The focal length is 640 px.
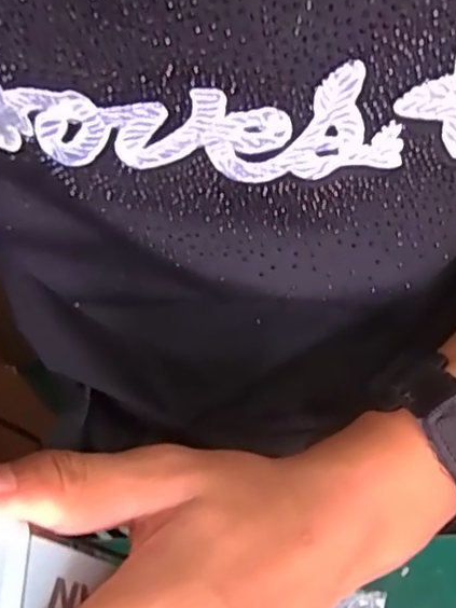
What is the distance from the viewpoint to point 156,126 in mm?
209

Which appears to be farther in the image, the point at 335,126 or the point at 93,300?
the point at 93,300

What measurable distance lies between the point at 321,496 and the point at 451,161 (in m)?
0.116

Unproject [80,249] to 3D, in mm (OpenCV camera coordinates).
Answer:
(-61, -21, 296)

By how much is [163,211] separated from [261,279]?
46 millimetres

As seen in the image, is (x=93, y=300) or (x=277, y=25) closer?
(x=277, y=25)

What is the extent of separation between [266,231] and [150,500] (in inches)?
4.42

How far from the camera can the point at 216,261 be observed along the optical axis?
0.262 m

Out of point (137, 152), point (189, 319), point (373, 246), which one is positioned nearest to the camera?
point (137, 152)

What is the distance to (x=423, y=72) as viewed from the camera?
0.608ft

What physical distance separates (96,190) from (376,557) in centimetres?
16.1

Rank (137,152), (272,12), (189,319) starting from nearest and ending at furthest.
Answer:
1. (272,12)
2. (137,152)
3. (189,319)

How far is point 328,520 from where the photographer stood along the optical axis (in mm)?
200

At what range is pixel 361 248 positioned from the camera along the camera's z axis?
245 mm

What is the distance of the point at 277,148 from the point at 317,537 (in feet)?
0.396

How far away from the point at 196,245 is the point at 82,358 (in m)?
0.125

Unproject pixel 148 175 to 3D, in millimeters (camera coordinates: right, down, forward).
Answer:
(-25, -41, 230)

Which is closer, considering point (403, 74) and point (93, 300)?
point (403, 74)

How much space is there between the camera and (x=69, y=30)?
0.187m

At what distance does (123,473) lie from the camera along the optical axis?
180 mm

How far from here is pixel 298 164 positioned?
8.27 inches

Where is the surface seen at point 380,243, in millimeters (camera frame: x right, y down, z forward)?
(57, -22, 242)

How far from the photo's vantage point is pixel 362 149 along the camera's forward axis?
207 millimetres
